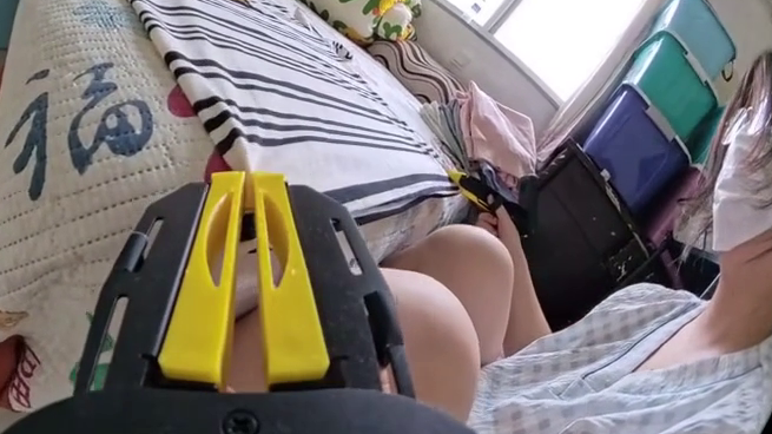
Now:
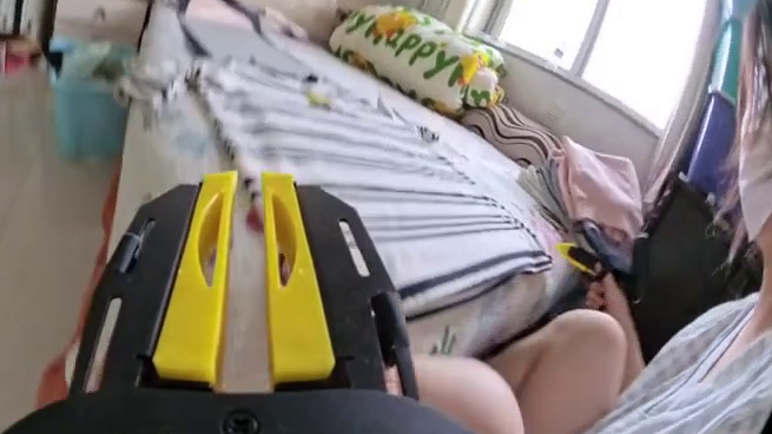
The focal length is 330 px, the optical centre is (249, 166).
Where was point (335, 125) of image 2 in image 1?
[256, 23]
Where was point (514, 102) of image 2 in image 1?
[423, 41]
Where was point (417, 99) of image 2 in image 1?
[329, 20]
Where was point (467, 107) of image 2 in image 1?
[376, 37]
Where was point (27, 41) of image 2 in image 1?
out of view
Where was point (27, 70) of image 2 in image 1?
out of view
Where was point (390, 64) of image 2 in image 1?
out of view
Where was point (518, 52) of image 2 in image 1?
out of view
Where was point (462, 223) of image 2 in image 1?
[381, 138]
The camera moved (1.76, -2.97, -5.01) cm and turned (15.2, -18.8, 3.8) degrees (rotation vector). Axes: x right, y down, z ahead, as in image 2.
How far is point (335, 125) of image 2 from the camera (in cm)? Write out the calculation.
Match in image 1: (256, 23)
Lens distortion: too large to triangulate
Depth ≈ 58.2 cm
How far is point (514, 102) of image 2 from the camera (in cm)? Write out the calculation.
Match in image 1: (423, 41)
Lens distortion: too large to triangulate
Depth ≈ 165.3 cm
